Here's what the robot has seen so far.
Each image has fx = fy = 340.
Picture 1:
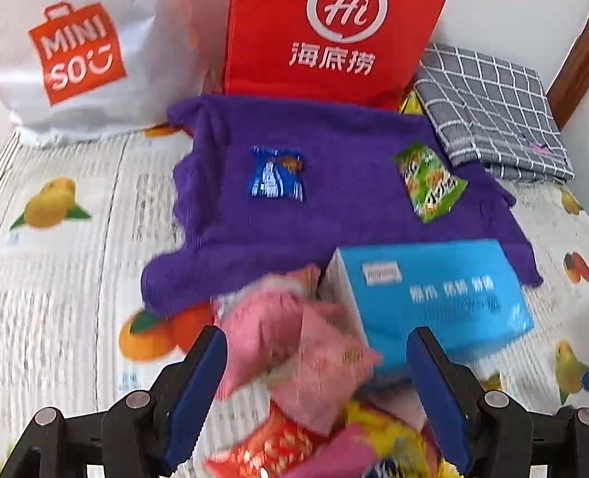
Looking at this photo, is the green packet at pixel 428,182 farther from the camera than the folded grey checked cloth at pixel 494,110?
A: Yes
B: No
B
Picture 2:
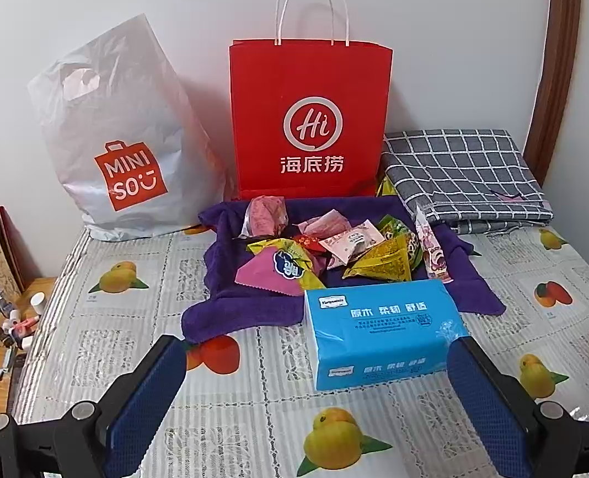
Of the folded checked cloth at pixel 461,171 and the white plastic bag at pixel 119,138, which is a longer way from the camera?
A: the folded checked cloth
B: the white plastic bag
A
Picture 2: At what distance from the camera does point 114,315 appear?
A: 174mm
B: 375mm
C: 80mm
B
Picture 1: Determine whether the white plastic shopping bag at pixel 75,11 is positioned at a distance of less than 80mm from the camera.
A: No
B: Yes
A
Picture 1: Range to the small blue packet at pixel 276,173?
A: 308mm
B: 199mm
A
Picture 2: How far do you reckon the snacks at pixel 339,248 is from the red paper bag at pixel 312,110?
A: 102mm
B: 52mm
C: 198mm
C
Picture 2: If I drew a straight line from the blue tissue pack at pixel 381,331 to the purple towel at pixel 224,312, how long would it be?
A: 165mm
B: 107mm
A
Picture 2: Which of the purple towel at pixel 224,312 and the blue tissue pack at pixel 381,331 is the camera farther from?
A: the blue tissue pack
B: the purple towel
B
